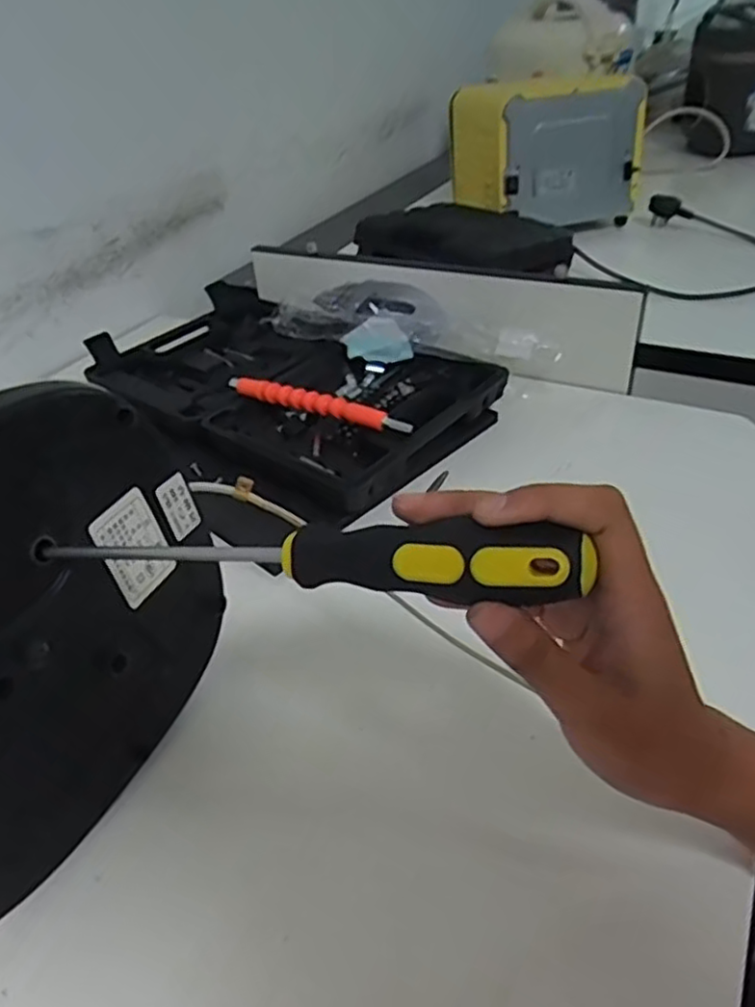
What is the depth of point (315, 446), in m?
0.597
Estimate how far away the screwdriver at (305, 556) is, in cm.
25.4
